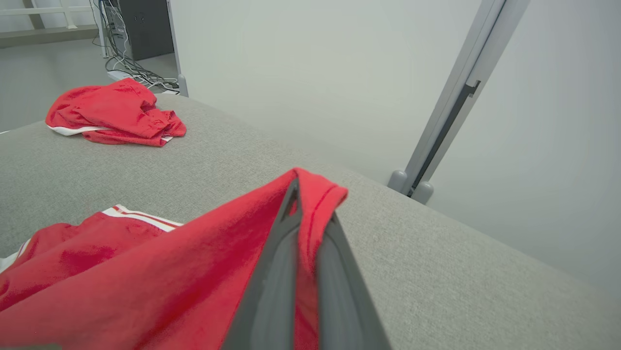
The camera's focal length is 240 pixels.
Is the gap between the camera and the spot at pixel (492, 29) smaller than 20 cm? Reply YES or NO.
NO
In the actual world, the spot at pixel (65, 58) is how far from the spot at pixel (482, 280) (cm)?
roughly 272.2 cm
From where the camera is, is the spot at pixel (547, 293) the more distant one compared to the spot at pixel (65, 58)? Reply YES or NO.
NO
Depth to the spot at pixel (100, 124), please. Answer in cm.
roughly 35.8 cm
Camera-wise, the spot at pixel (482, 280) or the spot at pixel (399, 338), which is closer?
the spot at pixel (399, 338)
